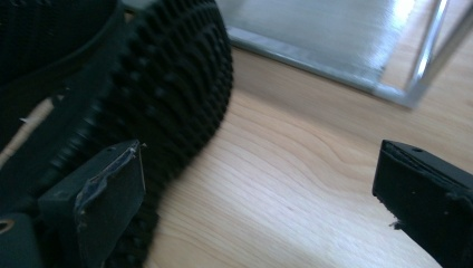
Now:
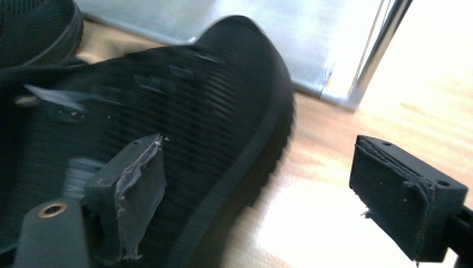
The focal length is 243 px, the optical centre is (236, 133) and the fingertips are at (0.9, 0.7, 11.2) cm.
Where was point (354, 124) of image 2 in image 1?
[412, 123]
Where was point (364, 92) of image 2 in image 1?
[426, 89]
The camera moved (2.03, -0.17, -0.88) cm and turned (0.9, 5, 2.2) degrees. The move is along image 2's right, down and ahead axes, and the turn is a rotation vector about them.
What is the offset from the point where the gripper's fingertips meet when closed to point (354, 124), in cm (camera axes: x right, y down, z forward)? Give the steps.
Match in image 1: (412, 123)
Lens distortion: small
Without the rotation = (412, 123) rotated by (-0.9, -5, -2.2) degrees = (381, 121)
Shift in x = 381 - 354 = 27 px
Pixels from centre = 381 - 236 = 145 px
Depth = (focal length * move right - pixels from centre * move ahead) / shift = (243 * 2.03 - 145 * (-0.88)) / 27 = (493.29 - (-127.6)) / 27 = 620.89 / 27 = 23.0 cm
Right of the camera = (x - centre x) * depth / focal length = (354 - 236) * 23.0 / 243 = 11.2 cm
Down from the camera = (y - centre y) * depth / focal length = (124 - 133) * 23.0 / 243 = -0.9 cm
Offset = (right, down, depth) - fingertips = (11.2, -0.9, 23.0) - (0.9, 0.7, 11.2) = (10.3, -1.6, 11.8) cm
Between the fingers? no
